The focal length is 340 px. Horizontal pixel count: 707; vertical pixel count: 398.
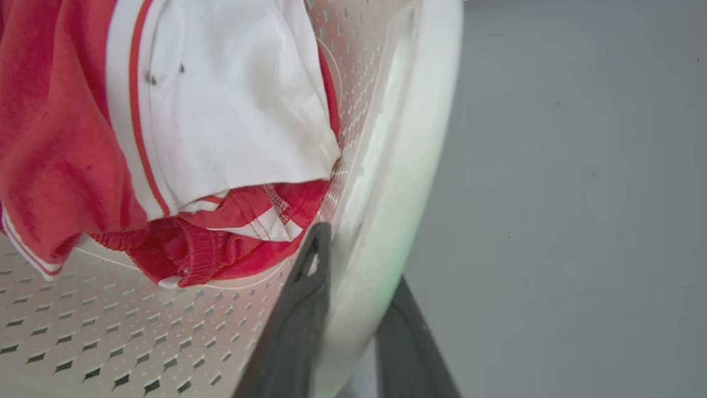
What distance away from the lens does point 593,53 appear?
0.378 m

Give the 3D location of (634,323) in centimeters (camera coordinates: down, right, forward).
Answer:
(12.5, 28.3, 34.1)

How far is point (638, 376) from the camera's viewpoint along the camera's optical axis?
33.5 centimetres

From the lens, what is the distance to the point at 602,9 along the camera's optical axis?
387 millimetres

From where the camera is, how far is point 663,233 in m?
0.357

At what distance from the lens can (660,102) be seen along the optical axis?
0.376 metres

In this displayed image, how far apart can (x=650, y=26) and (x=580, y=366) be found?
37.9 centimetres

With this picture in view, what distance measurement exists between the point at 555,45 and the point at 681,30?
0.521 feet

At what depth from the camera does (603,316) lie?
0.340 metres

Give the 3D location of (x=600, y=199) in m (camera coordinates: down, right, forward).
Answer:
(0.000, 0.253, 0.356)

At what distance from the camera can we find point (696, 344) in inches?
13.54

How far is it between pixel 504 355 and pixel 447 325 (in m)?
0.063

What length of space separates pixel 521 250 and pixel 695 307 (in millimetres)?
201

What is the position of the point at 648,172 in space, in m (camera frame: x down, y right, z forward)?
(-0.027, 0.310, 0.364)

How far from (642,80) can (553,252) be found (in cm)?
21.8

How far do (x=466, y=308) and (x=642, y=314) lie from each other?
0.186 m

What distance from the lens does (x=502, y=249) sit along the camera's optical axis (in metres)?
0.340

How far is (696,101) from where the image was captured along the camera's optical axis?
38.0 cm
